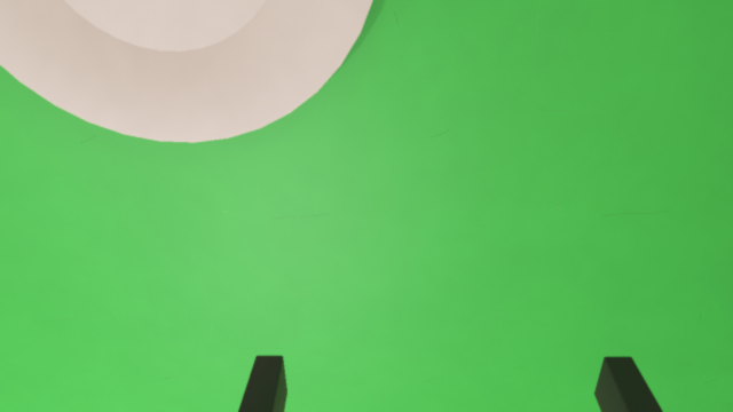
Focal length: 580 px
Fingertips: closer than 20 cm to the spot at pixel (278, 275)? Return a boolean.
false
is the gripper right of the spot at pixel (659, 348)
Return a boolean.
false
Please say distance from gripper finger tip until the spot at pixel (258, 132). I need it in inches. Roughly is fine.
9 in
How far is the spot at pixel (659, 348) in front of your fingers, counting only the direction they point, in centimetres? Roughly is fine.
21 cm
